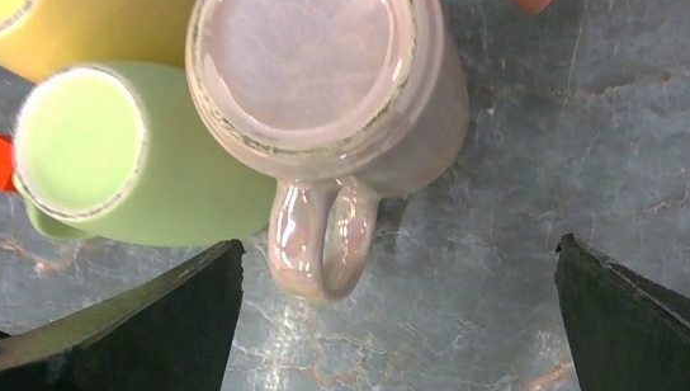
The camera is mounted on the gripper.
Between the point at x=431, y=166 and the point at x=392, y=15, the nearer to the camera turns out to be the point at x=392, y=15.
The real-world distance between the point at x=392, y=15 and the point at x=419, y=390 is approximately 184 mm.
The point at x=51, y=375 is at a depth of 73 mm.
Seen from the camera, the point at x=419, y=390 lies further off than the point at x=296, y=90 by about 99 mm.
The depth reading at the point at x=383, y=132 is 160 mm.
